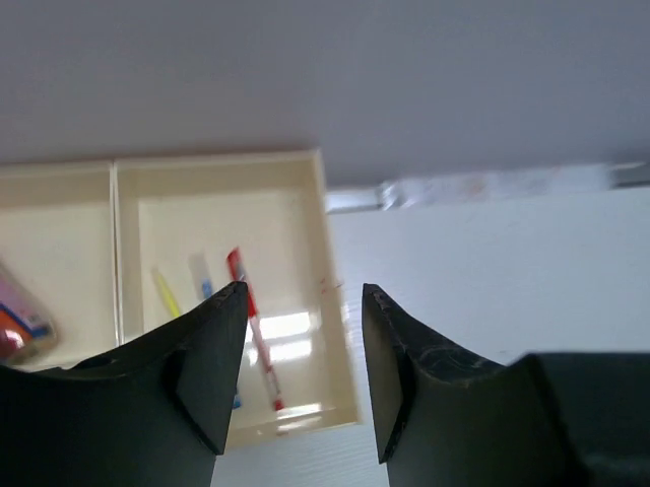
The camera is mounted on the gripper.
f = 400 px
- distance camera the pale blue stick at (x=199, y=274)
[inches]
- 14.4 in
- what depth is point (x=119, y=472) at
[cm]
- 6.3 cm
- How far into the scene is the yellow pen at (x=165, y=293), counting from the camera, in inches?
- 14.0 in
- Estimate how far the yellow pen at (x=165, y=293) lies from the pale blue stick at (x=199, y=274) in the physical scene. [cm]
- 3.4 cm
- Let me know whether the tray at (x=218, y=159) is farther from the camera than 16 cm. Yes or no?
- yes
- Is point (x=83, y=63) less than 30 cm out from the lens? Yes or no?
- yes
